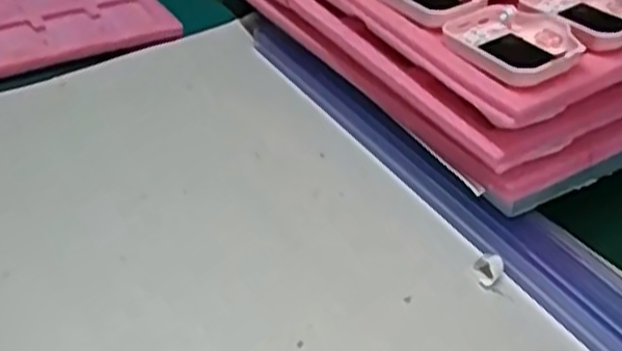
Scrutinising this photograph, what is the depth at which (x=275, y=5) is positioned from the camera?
65.6 cm

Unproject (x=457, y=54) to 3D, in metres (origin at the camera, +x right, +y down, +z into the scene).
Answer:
(0.092, -0.076, 0.478)

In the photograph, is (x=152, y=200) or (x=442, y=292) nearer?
(x=442, y=292)

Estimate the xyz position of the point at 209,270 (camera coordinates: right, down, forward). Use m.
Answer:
(-0.067, 0.062, 0.501)

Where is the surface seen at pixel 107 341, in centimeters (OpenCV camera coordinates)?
(-11.8, 9.6, 44.4)

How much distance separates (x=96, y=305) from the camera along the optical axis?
0.47 metres

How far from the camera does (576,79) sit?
452mm

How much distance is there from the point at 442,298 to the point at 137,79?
0.33 m

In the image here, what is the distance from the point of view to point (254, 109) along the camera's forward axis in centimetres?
60.2

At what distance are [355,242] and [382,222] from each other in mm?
26

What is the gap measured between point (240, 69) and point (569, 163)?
27.3 cm

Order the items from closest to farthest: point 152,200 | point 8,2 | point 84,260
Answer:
point 84,260 → point 152,200 → point 8,2

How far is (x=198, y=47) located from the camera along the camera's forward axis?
2.210 feet

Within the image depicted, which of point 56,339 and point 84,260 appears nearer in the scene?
point 56,339

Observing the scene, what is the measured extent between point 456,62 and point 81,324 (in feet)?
0.91

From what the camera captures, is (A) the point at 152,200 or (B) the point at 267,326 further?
(A) the point at 152,200

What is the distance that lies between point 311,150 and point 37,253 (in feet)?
0.68

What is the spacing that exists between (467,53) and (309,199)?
0.486 feet

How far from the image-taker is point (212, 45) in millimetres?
671

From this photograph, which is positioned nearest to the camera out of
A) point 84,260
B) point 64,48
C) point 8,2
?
point 84,260

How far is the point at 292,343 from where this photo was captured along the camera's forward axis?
44.0cm

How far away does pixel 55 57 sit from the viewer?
0.67 m

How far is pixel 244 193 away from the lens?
559 millimetres
